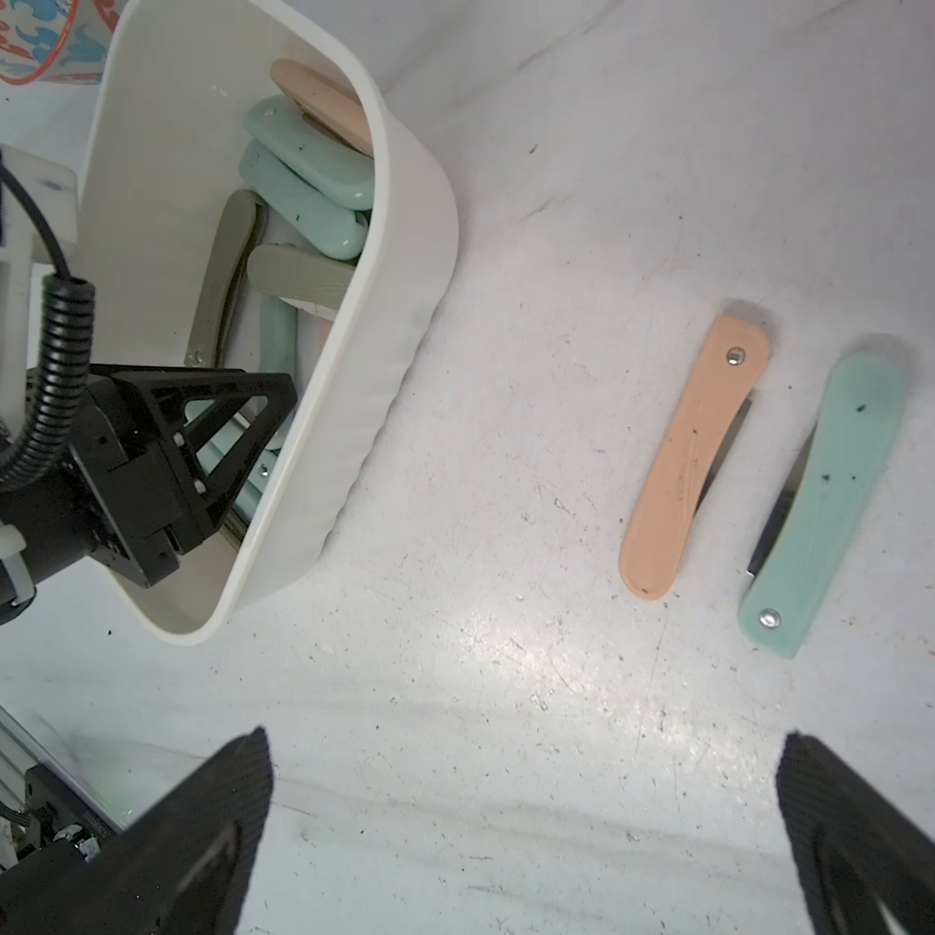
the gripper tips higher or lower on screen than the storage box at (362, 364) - Lower
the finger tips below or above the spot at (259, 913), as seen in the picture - Above
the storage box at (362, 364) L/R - Left
